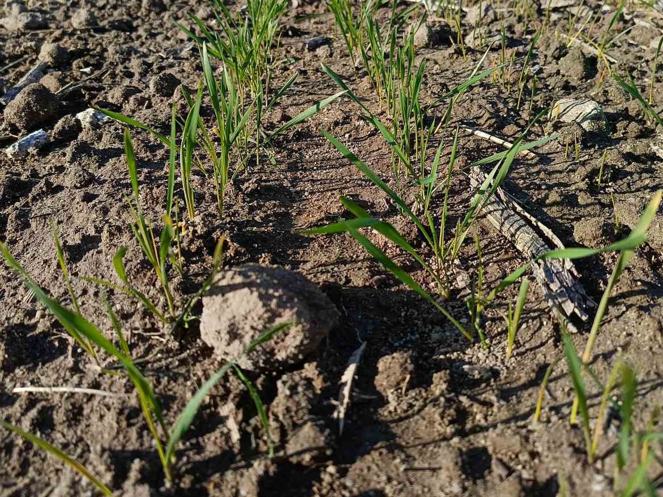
which nearer point 314,206 or the green grass blade seen at 206,391 ... green grass blade seen at 206,391
depth of the small rock seen at 262,312 (mm) ... 329
the small rock seen at 262,312 to the green grass blade seen at 206,391 dist (mm) ... 70
point 254,297 camera depth (mm) ... 330
point 616,172 to the wooden stick seen at 531,249 depth separation (mm) ... 70
